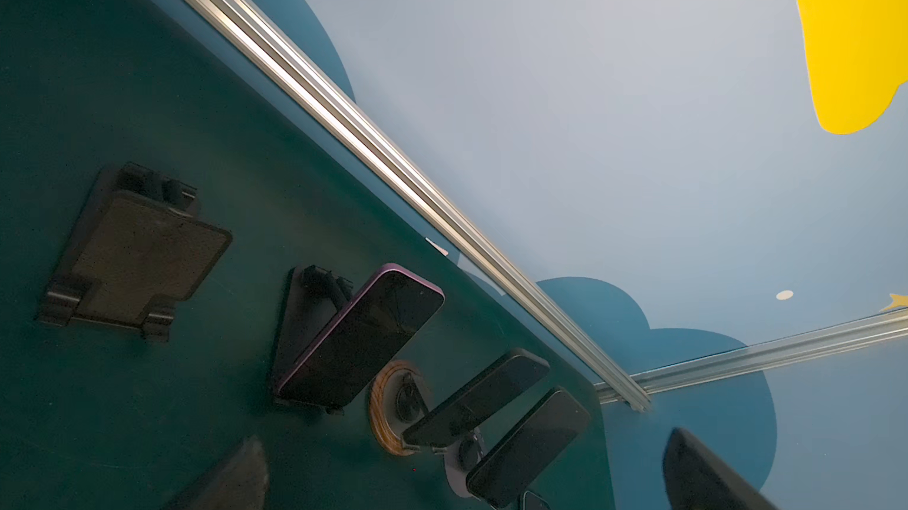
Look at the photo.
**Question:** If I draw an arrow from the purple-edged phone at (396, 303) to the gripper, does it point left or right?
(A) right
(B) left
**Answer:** A

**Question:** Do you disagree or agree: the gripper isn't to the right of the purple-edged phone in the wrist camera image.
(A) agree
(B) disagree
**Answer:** B

